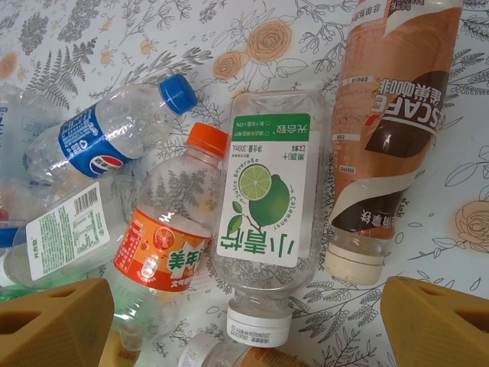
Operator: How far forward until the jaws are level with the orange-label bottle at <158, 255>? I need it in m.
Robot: Approx. 0.08 metres
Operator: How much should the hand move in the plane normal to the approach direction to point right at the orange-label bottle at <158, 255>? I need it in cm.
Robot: Left 6 centimetres and down 5 centimetres
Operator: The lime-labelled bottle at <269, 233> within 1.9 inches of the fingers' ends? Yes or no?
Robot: No
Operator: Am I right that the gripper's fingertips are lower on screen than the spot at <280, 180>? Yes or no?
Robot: Yes
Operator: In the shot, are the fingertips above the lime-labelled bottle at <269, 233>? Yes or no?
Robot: No
